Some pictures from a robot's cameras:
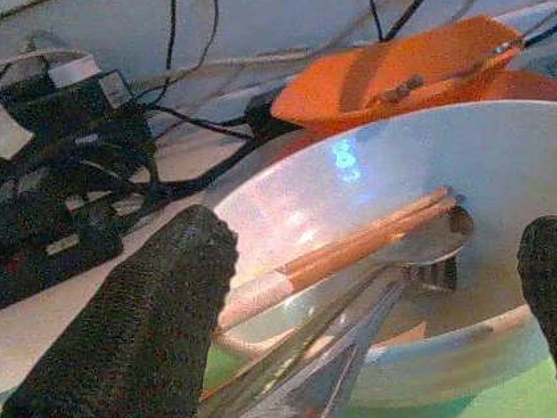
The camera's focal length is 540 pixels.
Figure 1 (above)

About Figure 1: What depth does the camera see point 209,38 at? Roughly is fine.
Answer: approximately 22 inches
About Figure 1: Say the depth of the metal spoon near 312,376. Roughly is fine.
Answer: approximately 4 inches
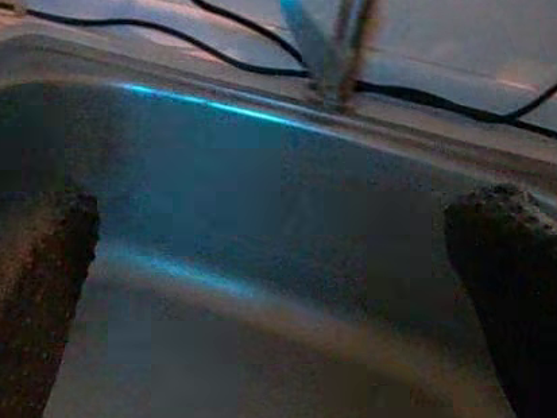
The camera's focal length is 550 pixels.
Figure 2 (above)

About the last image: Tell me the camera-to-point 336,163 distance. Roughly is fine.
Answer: approximately 15 inches
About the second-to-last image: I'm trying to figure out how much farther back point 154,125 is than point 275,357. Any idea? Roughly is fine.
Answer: approximately 20 inches
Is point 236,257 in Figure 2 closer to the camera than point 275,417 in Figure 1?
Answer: no
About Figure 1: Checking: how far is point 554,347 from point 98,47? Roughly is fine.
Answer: approximately 24 inches
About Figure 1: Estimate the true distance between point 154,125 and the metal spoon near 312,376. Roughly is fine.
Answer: approximately 22 inches
